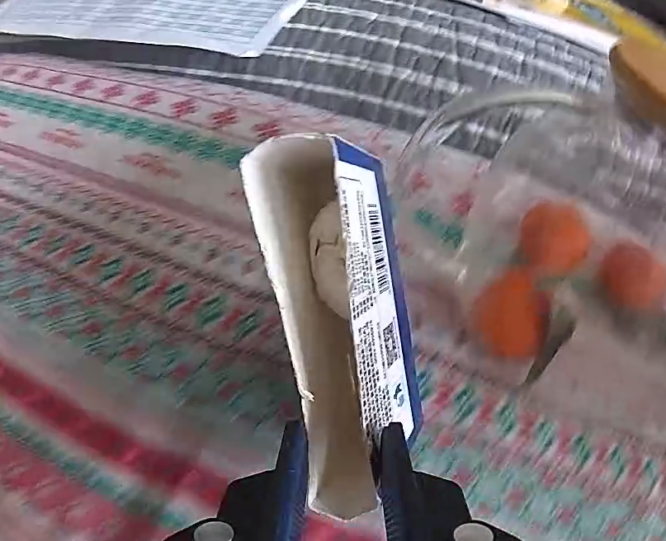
Measured from the camera, point <432, 446> is 17 cm away.
Measured from the camera, point <421, 488> is 9 cm away.
Measured from the camera, point <169, 409> is 17 cm away.
Measured from the camera, point <11, 238> is 22 cm away.
Measured from the camera, point <153, 35> is 30 cm away.
Measured from the camera, point <266, 487> is 9 cm away.
The Euclidean distance from point <169, 409> to point <266, 487> measures 9 cm.
